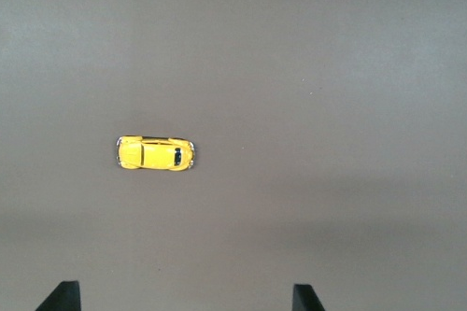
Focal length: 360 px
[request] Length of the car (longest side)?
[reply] The physical length of the car comes to roughly 11 centimetres.
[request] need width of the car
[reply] The real-world width of the car is close to 4 centimetres.
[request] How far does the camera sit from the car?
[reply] The image puts the car at a depth of 51 centimetres.
